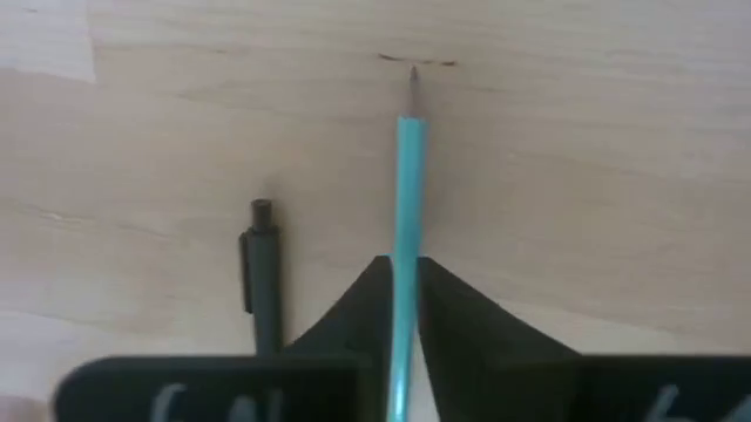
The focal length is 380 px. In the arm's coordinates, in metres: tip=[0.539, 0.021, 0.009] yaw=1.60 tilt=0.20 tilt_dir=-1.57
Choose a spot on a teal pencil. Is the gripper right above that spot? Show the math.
Teal pencil: pixel (408, 176)
Spot straight below the gripper: (415, 257)
Gap right in the picture ~ -0.003 m
Gap up in the picture ~ 0.027 m
Picture right, in the arm's axes = (cos(yaw), sin(yaw)) = (cos(1.60), sin(1.60)) = (-0.029, 1.000)
Picture up, in the arm's axes = (-sin(yaw), cos(yaw)) = (-1.000, -0.029)
Move = gap right * picture right + gap up * picture up = -0.003 * (-0.029, 1.000) + 0.027 * (-1.000, -0.029) = (-0.027, -0.004) m
New position = tip + move = (0.539, 0.021) + (-0.027, -0.004) = (0.512, 0.017) m
Distance to move = sqrt((-0.027)**2 + (-0.004)**2) = 0.027 m
Lined up (within 0.02 m)? 0.027 >= 0.02, so no
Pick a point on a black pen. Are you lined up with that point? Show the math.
Black pen: pixel (261, 270)
Spot straight below the gripper: (415, 257)
Gap right in the picture ~ -0.048 m
Gap up in the picture ~ -0.005 m
Picture right, in the arm's axes = (cos(yaw), sin(yaw)) = (cos(1.60), sin(1.60)) = (-0.029, 1.000)
Picture up, in the arm's axes = (-sin(yaw), cos(yaw)) = (-1.000, -0.029)
Move = gap right * picture right + gap up * picture up = -0.048 * (-0.029, 1.000) + (-0.005) * (-1.000, -0.029) = (0.006, -0.048) m
New position = tip + move = (0.539, 0.021) + (0.006, -0.048) = (0.545, -0.027) m
Distance to move = sqrt(0.006**2 + (-0.048)**2) = 0.048 m
Lined up (within 0.02 m)? 0.048 >= 0.02, so no
